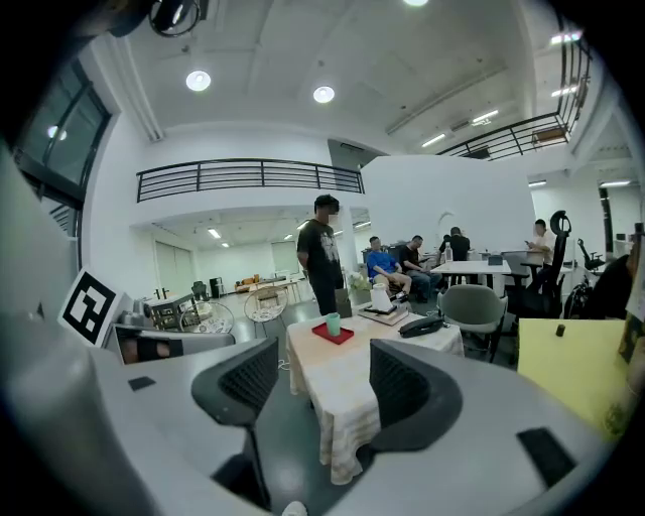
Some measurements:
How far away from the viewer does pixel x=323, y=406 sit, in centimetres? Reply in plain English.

The camera is separated from pixel x=323, y=406 by 29.3 cm.

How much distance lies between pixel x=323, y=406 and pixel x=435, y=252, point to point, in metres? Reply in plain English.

The Euclidean distance from pixel x=323, y=406 to pixel x=435, y=252 measures 3.374 m.

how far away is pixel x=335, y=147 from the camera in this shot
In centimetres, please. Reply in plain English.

Along the camera's viewing axis, pixel x=335, y=147 is 454.3 cm out.

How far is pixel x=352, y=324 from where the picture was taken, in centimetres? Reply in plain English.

Pixel x=352, y=324 has a depth from the camera of 74.9 cm.

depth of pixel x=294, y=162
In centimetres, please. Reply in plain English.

Pixel x=294, y=162 has a depth from the camera of 348.3 cm.

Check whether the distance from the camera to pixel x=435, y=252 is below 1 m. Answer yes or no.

No.

